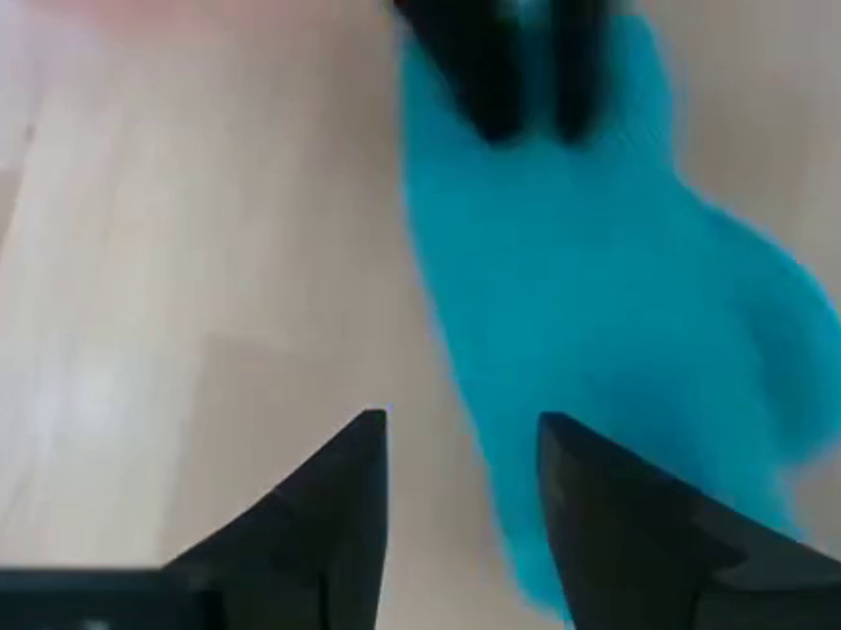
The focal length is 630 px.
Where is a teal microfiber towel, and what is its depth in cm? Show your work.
Position in the image: (636, 318)
Endpoints: (444, 340), (770, 240)
Span in the image = sqrt((770 - 444)**2 + (340 - 240)**2) = 341 px
Physical span ~ 8.1 cm
Depth = focal length * physical span / span in the image = 630 * 8.1 / 341 = 15.0 cm
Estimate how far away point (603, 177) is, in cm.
16.2
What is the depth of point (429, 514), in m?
0.16
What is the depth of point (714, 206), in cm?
15.1
